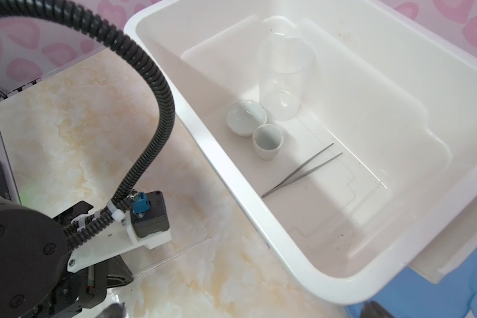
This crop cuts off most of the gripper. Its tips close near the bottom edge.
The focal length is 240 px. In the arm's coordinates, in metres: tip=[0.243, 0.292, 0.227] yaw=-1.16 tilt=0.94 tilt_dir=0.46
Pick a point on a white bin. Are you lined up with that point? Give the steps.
White bin: pixel (327, 294)
Spot straight below the gripper: (251, 312)
Error right in the image: about 0.047 m
Error up in the image: about 0.009 m
Image right, in the arm's axes = (cos(yaw), sin(yaw)) = (cos(-1.16), sin(-1.16)) = (0.399, -0.917)
Image up, in the arm's axes = (-sin(yaw), cos(yaw)) = (0.917, 0.399)
Move = error right * image right + error up * image up = 0.047 * (0.399, -0.917) + 0.009 * (0.917, 0.399) = (0.027, -0.040) m
Goal = tip + move = (0.243, 0.292) + (0.027, -0.040) = (0.270, 0.252) m
Length of the move = sqrt(0.027^2 + (-0.040)^2) = 0.048 m
Lined up (within 0.02 m)? 0.048 >= 0.02, so no
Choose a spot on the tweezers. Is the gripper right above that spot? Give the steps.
Tweezers: pixel (286, 180)
Spot straight below the gripper: (251, 312)
Error right in the image: about 0.057 m
Error up in the image: about 0.162 m
Image right, in the arm's axes = (cos(yaw), sin(yaw)) = (cos(-1.16), sin(-1.16)) = (0.399, -0.917)
Image up, in the arm's axes = (-sin(yaw), cos(yaw)) = (0.917, 0.399)
Move = error right * image right + error up * image up = 0.057 * (0.399, -0.917) + 0.162 * (0.917, 0.399) = (0.171, 0.012) m
Goal = tip + move = (0.243, 0.292) + (0.171, 0.012) = (0.414, 0.304) m
Length of the move = sqrt(0.171^2 + 0.012^2) = 0.171 m
Lined up (within 0.02 m)? 0.171 >= 0.02, so no
